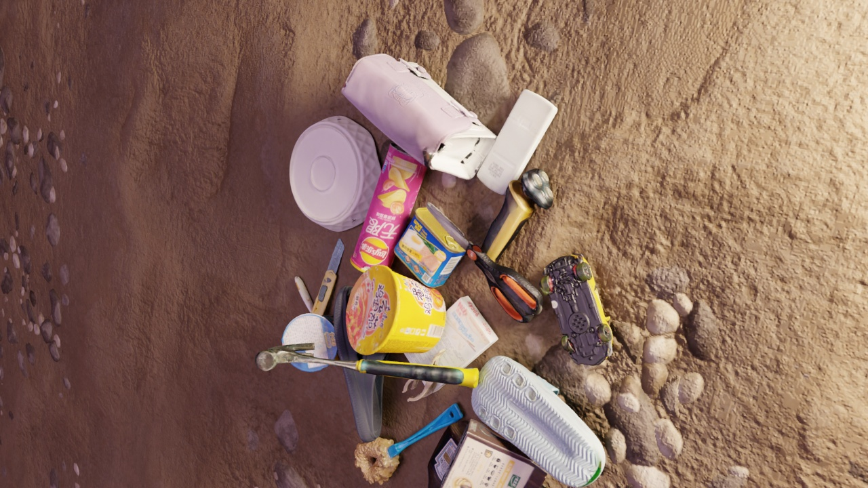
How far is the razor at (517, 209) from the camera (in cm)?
89.5
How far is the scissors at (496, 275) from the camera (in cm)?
91.2
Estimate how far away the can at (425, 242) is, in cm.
98.0
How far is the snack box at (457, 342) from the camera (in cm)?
99.1
